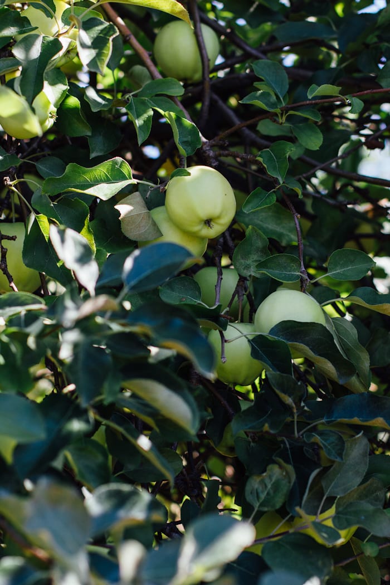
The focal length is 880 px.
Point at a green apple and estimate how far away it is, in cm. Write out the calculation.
Location: (200, 201)
Edge pixels: (178, 176), (225, 229)
Size in pixels = sqrt((225 - 178)^2 + (229 - 176)^2) = 71 px
Real size ≈ 6.9 cm
Depth = focal length * real size / size in pixels = 880 * 6.9 / 71 = 85.5 cm
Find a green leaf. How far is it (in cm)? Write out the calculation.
Location: (92, 179)
Edge pixels: (42, 186), (131, 174)
Size in pixels = sqrt((131 - 42)^2 + (186 - 174)^2) = 90 px
Real size ≈ 8.7 cm
Depth = focal length * real size / size in pixels = 880 * 8.7 / 90 = 85.1 cm
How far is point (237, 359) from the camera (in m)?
0.858
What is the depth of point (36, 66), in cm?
82.6
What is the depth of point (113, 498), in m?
0.623
